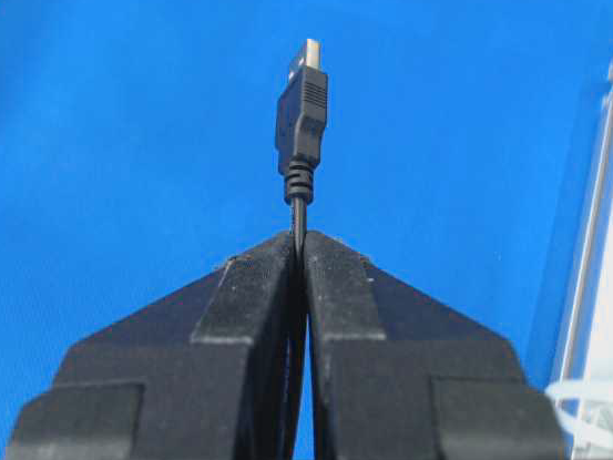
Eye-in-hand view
Locate the plug and estimate the distance from the camera (m). 302,118, 0.165 metres
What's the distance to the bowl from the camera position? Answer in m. Not in view.
